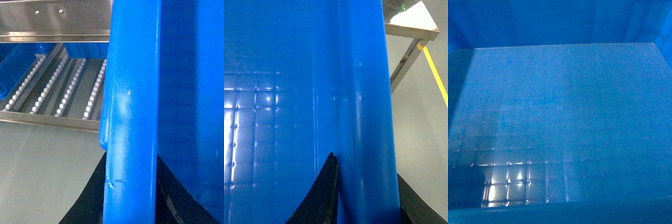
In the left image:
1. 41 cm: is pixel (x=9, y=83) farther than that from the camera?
yes
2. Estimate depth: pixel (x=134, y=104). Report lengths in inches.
Looks like 3 in.
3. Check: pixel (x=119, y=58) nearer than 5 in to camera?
yes
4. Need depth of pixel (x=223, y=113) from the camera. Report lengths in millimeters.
209 mm or so.
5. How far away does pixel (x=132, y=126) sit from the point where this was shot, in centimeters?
The depth is 7 cm.
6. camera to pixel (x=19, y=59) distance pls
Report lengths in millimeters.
The depth is 1065 mm.
